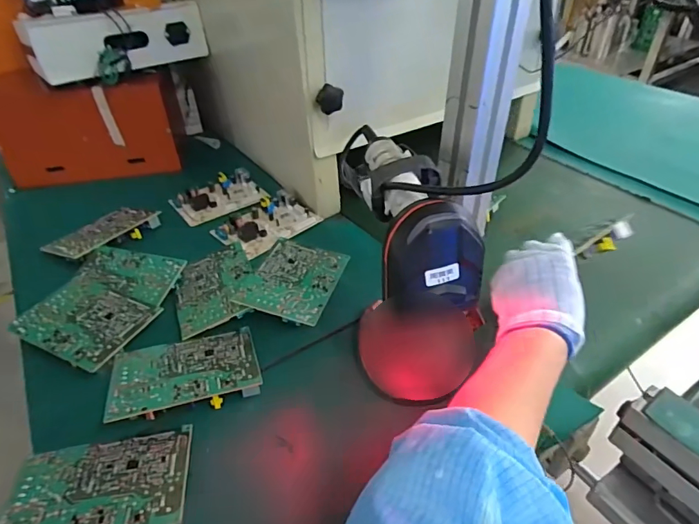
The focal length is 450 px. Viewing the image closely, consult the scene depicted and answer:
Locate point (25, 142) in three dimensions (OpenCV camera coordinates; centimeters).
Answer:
(-54.9, -20.3, 77.6)

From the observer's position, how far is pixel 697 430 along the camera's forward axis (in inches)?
14.85

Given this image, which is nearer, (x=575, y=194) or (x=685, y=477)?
(x=685, y=477)

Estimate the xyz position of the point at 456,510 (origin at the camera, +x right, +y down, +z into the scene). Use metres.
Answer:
(0.055, 0.129, 0.234)

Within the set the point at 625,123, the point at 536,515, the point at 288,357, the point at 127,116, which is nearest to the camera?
the point at 536,515

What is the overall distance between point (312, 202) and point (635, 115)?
0.667 metres

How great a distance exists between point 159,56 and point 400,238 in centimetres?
65.9

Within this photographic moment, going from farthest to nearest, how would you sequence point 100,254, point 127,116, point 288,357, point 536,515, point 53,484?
point 127,116
point 100,254
point 288,357
point 53,484
point 536,515

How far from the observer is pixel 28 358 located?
0.479 meters

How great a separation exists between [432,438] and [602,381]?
314mm

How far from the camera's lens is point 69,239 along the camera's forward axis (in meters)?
0.644

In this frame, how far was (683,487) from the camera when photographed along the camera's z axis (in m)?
0.387

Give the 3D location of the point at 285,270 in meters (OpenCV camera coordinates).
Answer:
(-0.078, 0.010, 0.553)

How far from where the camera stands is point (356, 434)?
43.7cm

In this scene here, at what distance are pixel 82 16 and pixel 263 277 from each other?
0.520 m

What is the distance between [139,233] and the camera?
26.26 inches

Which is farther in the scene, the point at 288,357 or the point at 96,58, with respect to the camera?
the point at 96,58

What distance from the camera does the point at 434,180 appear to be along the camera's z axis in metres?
0.395

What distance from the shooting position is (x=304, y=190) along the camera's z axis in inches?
28.47

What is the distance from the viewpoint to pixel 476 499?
230 mm

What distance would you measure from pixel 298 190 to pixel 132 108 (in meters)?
0.306

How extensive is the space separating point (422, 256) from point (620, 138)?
733 millimetres

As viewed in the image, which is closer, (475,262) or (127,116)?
(475,262)
